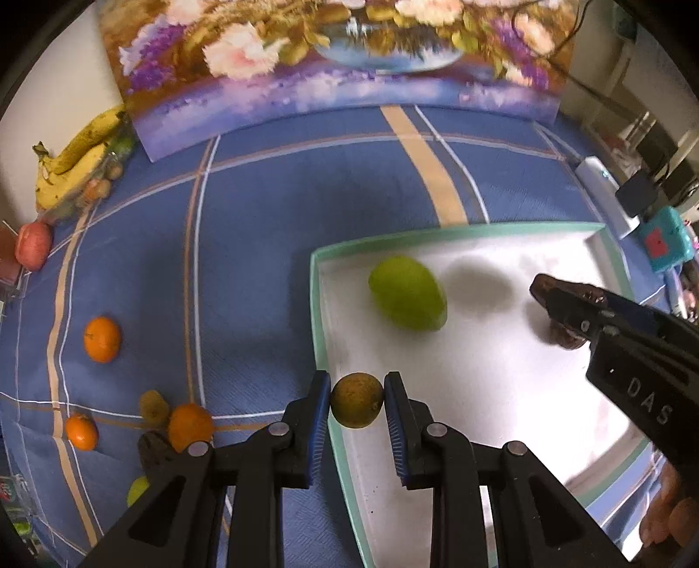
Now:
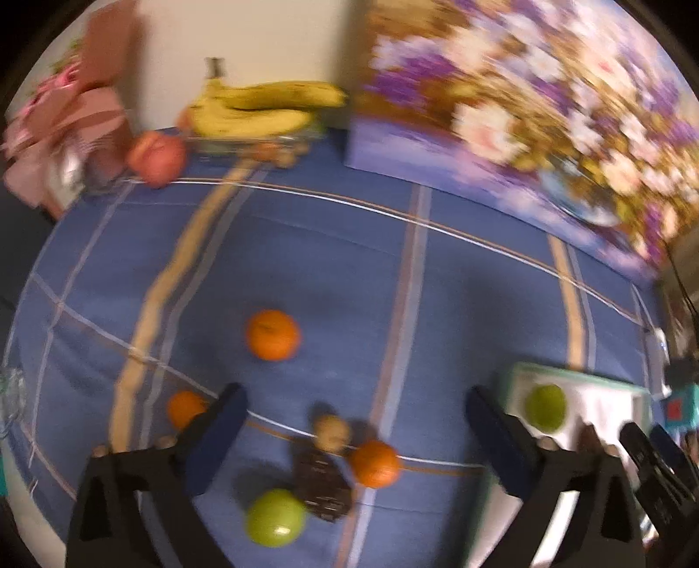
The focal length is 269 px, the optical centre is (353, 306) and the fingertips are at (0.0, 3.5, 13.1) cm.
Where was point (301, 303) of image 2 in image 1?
[121, 302]
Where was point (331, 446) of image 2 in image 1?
[154, 421]
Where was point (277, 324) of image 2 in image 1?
[96, 328]
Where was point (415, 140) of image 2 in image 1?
[183, 105]
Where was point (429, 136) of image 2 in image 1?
[192, 94]
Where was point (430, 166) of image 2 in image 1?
[210, 116]
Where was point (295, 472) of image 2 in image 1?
[137, 455]
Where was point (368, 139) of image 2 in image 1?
[150, 131]
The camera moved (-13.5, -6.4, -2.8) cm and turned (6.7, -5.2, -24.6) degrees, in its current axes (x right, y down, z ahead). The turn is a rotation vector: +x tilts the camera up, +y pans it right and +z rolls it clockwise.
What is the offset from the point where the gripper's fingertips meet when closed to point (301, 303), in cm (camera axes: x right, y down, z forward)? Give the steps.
Match in image 1: (121, 302)
Lens distortion: too large to triangulate
Depth: about 22.6 cm
Right of the camera = (x - centre x) * depth / focal length = (301 - 353) * 22.6 / 269 = -4.4 cm
Down from the camera = (y - centre y) * depth / focal length = (303 - 306) * 22.6 / 269 = -0.3 cm
From the fingertips = (right, down, depth) - fingertips = (-4.4, -0.3, 22.6) - (0.0, 3.5, 13.1) = (-4.4, -3.8, 9.5) cm
Between the fingers? no
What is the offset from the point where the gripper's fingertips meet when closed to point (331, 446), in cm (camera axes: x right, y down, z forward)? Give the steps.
Match in image 1: (154, 421)
Lens distortion: too large to triangulate
Depth: about 17.1 cm
Right of the camera: about -1.5 cm
Down from the camera: about 9.9 cm
From the fingertips = (right, down, depth) - fingertips = (-1.5, 9.9, 17.1) - (0.0, 3.5, 13.1) = (-1.5, 6.4, 4.0) cm
Between the fingers? no
